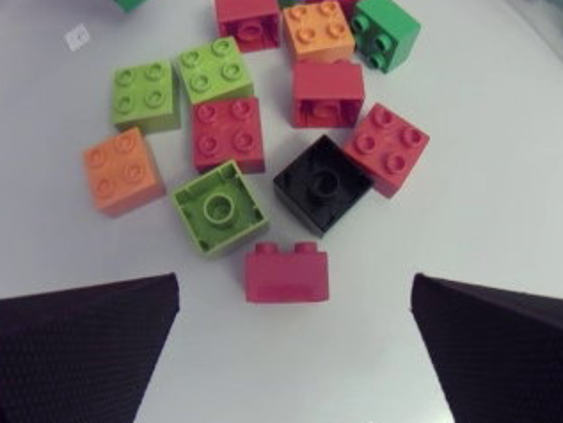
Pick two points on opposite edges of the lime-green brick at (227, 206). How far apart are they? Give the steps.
True size ≈ 3.2 cm
Opposite edges: (187, 228), (251, 193)
Apparent size = √((251 − 187)² + (228 − 193)²) = 73 px
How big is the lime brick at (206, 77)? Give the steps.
True size ≈ 3.1 cm
Opposite edges: (183, 86), (243, 64)
Apparent size = √((243 − 183)² + (86 − 64)²) = 64 px
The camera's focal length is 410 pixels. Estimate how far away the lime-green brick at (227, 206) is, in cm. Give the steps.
Depth = focal length × true size ÷ apparent size = 410 × 3.2 ÷ 73 = 18.0 cm
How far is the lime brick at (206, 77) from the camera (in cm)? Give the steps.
Depth = focal length × true size ÷ apparent size = 410 × 3.1 ÷ 64 = 19.9 cm
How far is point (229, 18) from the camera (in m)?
0.187
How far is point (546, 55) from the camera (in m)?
0.229
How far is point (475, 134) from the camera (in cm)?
20.8
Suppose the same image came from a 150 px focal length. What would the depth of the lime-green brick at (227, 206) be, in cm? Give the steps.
Depth = focal length × true size ÷ apparent size = 150 × 3.2 ÷ 73 = 6.6 cm
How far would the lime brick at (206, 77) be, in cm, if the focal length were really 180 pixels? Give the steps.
Depth = focal length × true size ÷ apparent size = 180 × 3.1 ÷ 64 = 8.7 cm
